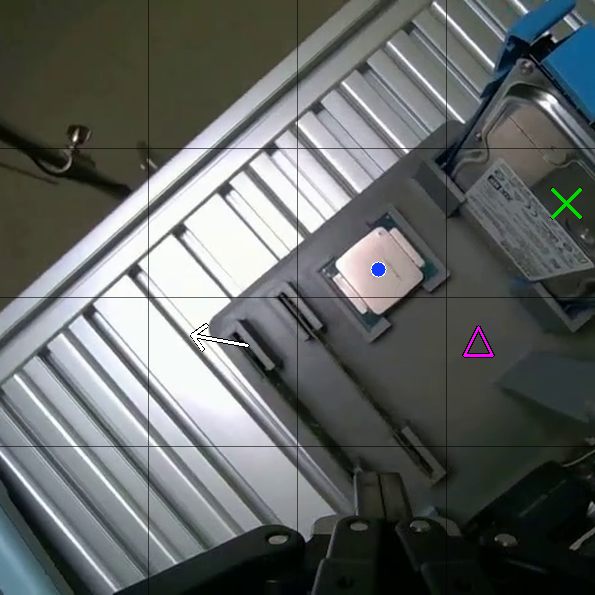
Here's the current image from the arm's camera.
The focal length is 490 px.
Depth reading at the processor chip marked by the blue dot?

291 mm

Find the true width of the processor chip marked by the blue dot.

44 mm

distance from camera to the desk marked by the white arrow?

315 mm

